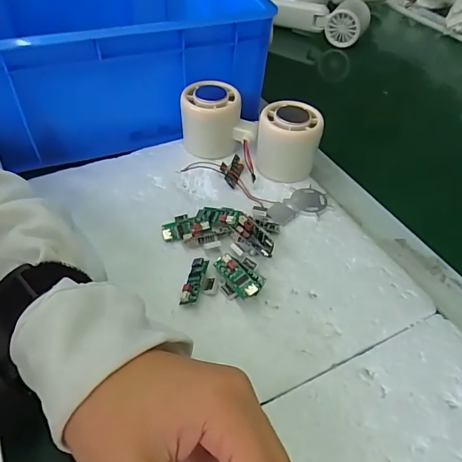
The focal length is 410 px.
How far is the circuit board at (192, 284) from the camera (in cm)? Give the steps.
Endpoints: (203, 257), (184, 305)
Physical span ≈ 3.6 cm
Span in the image = sqrt((203 - 184)^2 + (305 - 257)^2) = 52 px
Depth = focal length * physical span / span in the image = 410 * 3.6 / 52 = 28.4 cm
